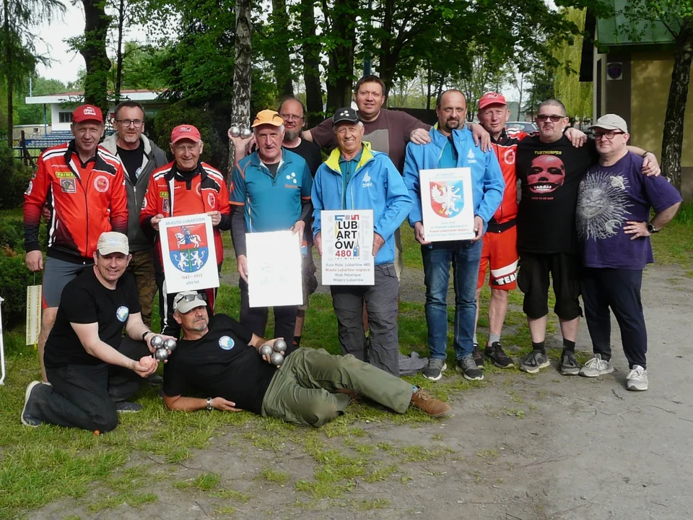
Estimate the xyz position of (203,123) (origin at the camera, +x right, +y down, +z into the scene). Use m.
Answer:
(-3.84, -3.68, 19.59)

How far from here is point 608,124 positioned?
5.79 m

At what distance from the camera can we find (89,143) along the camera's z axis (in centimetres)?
568

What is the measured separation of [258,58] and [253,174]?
1249cm

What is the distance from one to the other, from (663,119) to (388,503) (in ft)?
56.8

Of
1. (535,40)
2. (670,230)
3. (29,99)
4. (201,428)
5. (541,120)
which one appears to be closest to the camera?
(201,428)

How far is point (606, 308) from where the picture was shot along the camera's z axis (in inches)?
246

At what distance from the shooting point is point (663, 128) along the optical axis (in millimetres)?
18609

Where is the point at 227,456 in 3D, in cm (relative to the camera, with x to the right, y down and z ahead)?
(-77, 128, 474)

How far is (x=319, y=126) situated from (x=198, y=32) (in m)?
14.5

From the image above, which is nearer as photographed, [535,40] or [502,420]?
[502,420]

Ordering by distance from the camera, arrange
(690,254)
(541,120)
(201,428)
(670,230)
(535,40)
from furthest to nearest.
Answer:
(535,40) > (670,230) > (690,254) > (541,120) > (201,428)

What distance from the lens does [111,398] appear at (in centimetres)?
562

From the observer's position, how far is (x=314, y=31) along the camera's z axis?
15.9 metres

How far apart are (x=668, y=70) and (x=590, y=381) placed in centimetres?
1508

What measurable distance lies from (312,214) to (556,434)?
2575mm

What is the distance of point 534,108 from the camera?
63188 mm

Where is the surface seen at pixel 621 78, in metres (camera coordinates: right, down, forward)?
(7.11, -4.70, 18.84)

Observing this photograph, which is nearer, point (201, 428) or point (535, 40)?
point (201, 428)

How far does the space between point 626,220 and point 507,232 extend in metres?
1.00

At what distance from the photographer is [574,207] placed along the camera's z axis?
6.13 meters

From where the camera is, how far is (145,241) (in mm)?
6215
